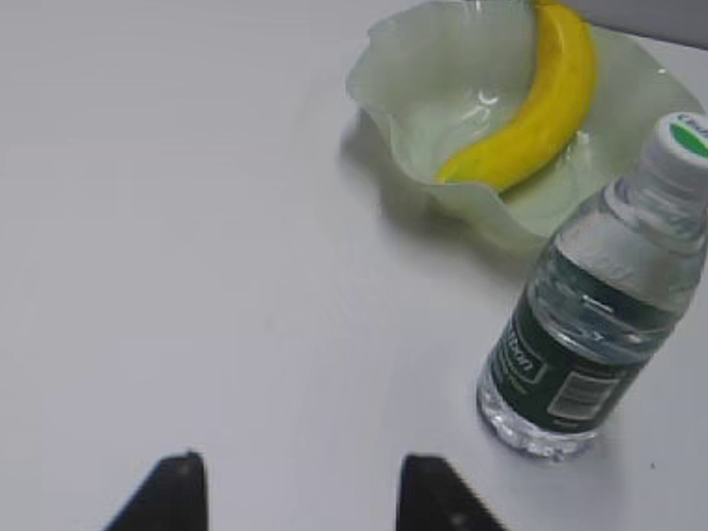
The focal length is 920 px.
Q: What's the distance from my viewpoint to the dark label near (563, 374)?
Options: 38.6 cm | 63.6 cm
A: 38.6 cm
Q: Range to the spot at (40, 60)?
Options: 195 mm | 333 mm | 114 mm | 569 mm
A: 569 mm
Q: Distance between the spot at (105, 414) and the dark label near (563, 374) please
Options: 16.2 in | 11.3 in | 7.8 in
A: 7.8 in
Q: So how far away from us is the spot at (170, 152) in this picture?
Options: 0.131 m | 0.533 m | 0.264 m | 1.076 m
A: 0.533 m
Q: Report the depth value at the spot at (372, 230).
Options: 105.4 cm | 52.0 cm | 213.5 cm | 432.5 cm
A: 52.0 cm
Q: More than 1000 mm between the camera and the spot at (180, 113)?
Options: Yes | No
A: No
